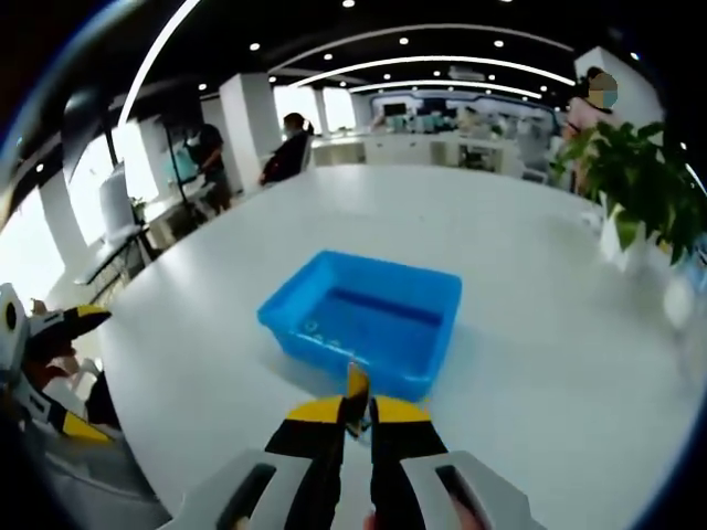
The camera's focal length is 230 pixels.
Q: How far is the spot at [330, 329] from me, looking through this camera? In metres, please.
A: 0.251
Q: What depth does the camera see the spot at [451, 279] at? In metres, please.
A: 0.215
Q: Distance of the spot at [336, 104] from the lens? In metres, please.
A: 4.402
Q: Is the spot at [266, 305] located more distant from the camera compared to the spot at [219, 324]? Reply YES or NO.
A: NO.
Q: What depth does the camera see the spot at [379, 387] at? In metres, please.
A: 0.176
